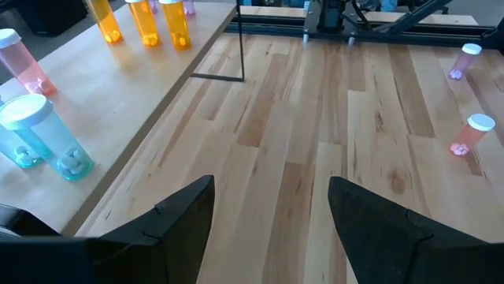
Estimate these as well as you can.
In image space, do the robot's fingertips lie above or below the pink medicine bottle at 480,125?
below

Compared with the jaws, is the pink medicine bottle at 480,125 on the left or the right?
right

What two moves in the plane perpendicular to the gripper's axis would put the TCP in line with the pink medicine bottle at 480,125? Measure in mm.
right 282, down 33

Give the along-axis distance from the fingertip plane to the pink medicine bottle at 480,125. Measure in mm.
218

